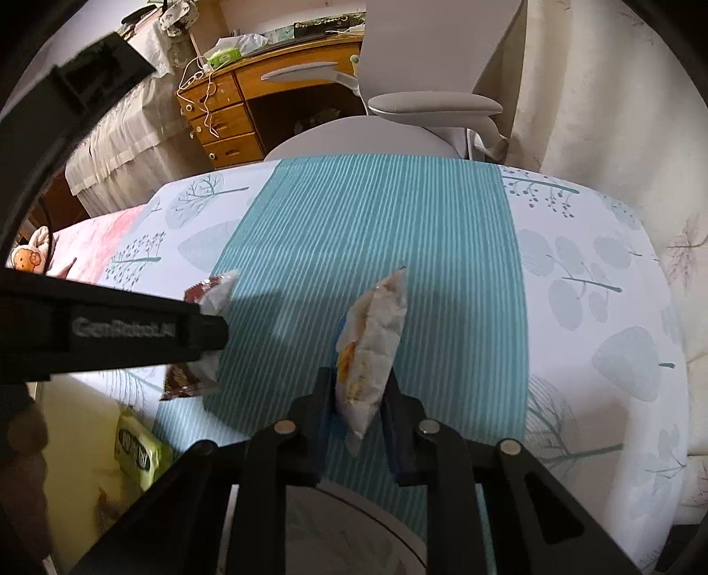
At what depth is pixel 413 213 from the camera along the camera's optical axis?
19.7 cm

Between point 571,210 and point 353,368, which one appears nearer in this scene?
point 353,368

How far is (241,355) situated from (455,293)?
139 mm

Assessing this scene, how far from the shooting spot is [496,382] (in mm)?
131

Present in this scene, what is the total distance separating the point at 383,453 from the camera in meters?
0.123

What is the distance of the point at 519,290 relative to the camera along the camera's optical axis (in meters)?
0.154

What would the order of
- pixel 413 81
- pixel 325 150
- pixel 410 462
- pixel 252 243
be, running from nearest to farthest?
1. pixel 410 462
2. pixel 252 243
3. pixel 413 81
4. pixel 325 150

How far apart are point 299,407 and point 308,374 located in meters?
0.060

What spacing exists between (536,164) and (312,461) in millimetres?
486

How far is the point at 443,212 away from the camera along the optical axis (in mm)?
194

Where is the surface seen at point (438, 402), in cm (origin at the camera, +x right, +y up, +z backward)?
(4.4, -5.1, -13.1)

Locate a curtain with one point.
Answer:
[611,111]

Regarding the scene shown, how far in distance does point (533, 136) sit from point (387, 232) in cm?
37.2

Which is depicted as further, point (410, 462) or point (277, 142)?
point (277, 142)

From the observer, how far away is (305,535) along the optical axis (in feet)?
0.337

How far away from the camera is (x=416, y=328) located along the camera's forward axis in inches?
6.03

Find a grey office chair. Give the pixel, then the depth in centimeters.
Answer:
(425, 106), 25.1 centimeters

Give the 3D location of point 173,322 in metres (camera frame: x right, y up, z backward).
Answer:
(-0.079, -0.008, -0.100)

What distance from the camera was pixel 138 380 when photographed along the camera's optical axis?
16.0cm
